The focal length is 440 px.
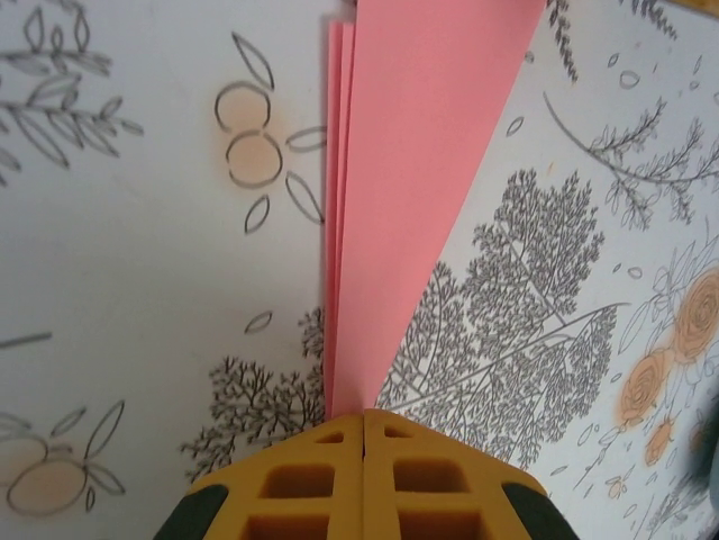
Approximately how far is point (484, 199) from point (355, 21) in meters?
0.047

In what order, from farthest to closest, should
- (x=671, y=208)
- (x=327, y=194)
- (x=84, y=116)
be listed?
1. (x=671, y=208)
2. (x=327, y=194)
3. (x=84, y=116)

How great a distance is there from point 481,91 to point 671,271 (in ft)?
0.362

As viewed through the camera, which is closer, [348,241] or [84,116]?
[84,116]

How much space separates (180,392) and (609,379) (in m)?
0.138

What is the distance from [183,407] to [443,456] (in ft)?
0.148

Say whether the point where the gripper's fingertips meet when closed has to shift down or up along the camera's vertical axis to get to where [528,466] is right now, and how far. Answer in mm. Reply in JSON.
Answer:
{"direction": "down", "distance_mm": 26}

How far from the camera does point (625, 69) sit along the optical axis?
0.375 feet

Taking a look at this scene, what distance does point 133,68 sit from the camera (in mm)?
62

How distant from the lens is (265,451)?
0.242 ft

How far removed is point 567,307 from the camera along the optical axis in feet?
0.416

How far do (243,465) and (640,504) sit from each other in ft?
0.642

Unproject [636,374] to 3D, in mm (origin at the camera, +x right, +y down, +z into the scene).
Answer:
(101, 37, 158)

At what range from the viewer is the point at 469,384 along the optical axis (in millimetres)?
113

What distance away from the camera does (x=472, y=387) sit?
11.4 cm

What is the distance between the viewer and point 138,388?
0.239 feet

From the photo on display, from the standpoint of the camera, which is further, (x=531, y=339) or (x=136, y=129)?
(x=531, y=339)

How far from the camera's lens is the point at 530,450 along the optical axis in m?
0.135

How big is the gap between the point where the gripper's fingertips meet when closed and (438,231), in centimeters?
4.6

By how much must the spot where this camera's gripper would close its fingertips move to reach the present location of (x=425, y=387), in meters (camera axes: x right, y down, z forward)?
(0.015, -0.007, 0.012)

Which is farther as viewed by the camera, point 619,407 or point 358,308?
point 619,407

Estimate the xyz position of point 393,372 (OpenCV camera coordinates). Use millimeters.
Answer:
(9, 23, 99)

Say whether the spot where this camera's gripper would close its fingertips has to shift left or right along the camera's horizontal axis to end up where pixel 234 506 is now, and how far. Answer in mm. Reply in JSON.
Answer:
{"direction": "left", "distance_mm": 18}

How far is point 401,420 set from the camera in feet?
0.279

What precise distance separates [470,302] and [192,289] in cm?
6.4

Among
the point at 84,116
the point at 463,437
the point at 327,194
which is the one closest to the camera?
the point at 84,116

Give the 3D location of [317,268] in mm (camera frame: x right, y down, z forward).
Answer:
(-7, 0, 84)
